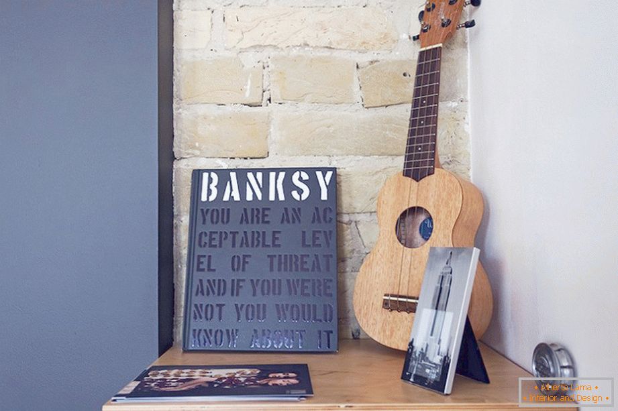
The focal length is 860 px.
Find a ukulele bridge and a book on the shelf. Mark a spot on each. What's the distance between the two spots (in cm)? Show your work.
Ukulele bridge: pixel (399, 303), depth ~ 114.3 cm
Book on the shelf: pixel (219, 384), depth ~ 100.1 cm
Offset in the image plane ~ 23.7 cm
Depth offset = 114.3 - 100.1 = 14.2 cm
Straight-line distance = sqrt(offset in the image plane**2 + depth offset**2) = sqrt(23.7**2 + 14.2**2) = 27.6 cm
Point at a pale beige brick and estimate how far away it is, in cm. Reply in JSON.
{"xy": [310, 27], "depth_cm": 133.9}
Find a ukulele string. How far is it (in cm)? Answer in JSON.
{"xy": [411, 167], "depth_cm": 119.7}
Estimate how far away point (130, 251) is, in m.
1.223
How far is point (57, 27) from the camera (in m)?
1.250
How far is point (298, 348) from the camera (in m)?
1.195
